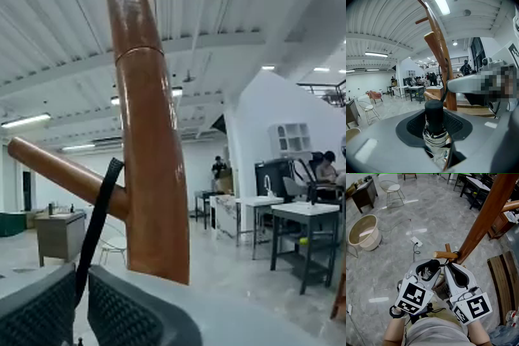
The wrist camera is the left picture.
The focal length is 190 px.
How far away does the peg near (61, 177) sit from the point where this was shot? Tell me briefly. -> The estimated depth of the peg near (61, 177) from the camera is 9.7 centimeters.
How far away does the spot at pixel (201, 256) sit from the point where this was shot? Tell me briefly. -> The estimated depth of the spot at pixel (201, 256) from the camera is 302.9 centimeters.
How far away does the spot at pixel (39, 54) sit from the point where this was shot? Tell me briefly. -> The estimated depth of the spot at pixel (39, 54) from the camera is 176.8 centimeters.
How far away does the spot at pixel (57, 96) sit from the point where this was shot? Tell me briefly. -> The estimated depth of the spot at pixel (57, 96) from the camera is 288.7 centimeters.
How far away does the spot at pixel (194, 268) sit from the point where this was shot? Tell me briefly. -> The estimated depth of the spot at pixel (194, 268) from the camera is 259.5 centimeters.
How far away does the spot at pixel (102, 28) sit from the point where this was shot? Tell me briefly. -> The estimated depth of the spot at pixel (102, 28) from the camera is 177.3 centimeters.
